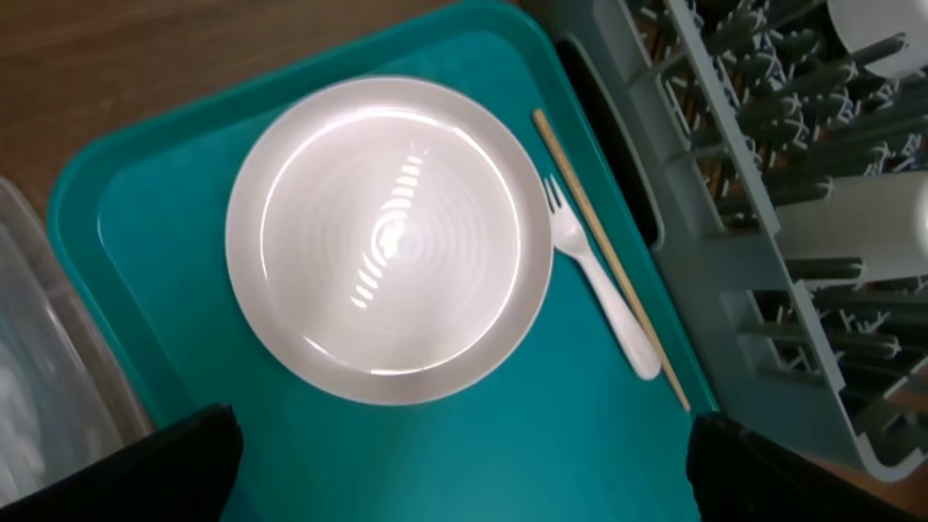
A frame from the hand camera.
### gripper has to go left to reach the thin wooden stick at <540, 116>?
No.

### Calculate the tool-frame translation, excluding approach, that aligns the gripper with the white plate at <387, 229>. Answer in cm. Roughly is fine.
It's 5 centimetres left and 3 centimetres down in the gripper's frame.

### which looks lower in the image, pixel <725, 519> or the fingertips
Pixel <725, 519> is lower in the image.

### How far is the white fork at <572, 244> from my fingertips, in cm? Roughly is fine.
23 centimetres from the fingertips.

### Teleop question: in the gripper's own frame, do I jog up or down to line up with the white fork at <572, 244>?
In gripper coordinates, the vertical direction toward the white fork at <572, 244> is down.

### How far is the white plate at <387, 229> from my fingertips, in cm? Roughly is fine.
The white plate at <387, 229> is 20 centimetres away.

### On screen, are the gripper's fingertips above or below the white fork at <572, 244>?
The gripper's fingertips appear below the white fork at <572, 244> in the photo.

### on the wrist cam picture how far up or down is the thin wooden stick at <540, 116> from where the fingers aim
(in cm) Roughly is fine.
Shift 2 centimetres up to line up.

